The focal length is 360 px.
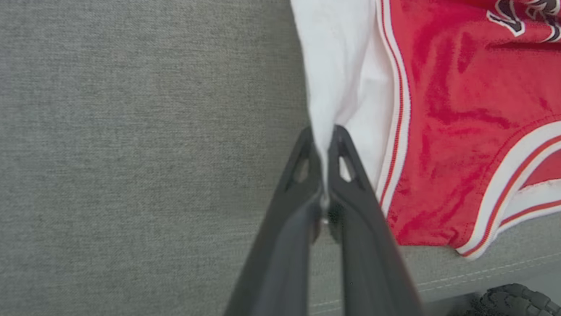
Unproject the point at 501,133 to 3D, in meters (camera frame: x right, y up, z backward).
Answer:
(0.136, 0.014, -0.207)

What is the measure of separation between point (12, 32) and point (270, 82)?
117 millimetres

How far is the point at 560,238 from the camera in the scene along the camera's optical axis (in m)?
0.237

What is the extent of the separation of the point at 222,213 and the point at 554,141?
0.210 metres

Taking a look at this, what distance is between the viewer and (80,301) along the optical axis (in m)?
0.172

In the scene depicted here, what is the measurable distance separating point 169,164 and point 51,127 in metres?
0.052

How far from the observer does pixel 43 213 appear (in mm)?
163

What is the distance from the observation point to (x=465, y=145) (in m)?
0.200

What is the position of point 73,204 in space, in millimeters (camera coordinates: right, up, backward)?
(-91, -20, -165)

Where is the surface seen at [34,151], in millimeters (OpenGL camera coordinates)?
(-106, 3, -160)

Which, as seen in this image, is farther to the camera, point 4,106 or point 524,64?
point 524,64

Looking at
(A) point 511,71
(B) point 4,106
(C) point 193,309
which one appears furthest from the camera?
(A) point 511,71

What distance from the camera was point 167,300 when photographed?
0.181 metres

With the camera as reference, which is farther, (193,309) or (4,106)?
(193,309)

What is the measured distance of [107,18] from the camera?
164mm

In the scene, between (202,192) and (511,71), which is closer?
(202,192)

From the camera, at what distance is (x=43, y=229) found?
6.45 inches

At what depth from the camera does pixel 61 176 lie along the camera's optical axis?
6.43 inches

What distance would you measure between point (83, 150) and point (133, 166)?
22 mm

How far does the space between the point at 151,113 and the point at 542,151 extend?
0.231 metres

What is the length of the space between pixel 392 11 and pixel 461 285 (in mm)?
172

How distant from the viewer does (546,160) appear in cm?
21.6

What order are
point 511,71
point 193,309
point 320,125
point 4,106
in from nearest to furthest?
point 320,125 → point 4,106 → point 193,309 → point 511,71
